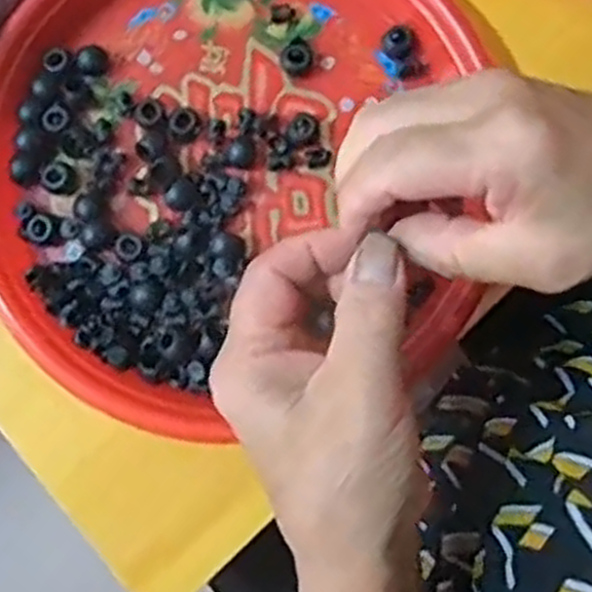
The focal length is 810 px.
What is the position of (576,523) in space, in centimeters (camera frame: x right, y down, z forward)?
(8.5, 6.8, 26.4)

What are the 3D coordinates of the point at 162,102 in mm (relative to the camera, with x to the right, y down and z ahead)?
(-64, -93, 375)

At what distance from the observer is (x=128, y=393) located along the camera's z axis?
0.349 meters

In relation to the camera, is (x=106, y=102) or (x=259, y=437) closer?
(x=259, y=437)

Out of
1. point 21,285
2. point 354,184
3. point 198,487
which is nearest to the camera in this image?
point 354,184

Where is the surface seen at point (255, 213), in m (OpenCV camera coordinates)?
(-0.019, -0.039, 0.373)

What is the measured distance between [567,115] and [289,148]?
153mm

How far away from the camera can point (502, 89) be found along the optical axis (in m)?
0.249

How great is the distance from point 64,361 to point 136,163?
0.095 m

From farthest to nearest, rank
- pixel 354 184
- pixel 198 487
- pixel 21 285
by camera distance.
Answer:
pixel 198 487 > pixel 21 285 > pixel 354 184

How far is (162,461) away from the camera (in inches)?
15.64

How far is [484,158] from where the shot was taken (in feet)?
0.780

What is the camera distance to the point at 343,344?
10.56 inches

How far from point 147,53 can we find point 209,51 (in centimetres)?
3.0

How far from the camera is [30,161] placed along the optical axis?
36.3 centimetres

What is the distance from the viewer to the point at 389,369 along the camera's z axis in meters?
0.266

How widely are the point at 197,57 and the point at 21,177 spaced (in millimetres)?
101

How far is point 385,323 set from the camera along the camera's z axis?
0.268m

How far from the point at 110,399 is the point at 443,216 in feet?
0.532

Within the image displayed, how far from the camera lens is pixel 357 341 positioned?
26.5 centimetres

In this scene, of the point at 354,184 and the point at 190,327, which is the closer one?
the point at 354,184

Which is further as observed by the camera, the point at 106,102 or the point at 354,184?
the point at 106,102

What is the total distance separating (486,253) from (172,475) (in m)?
0.202
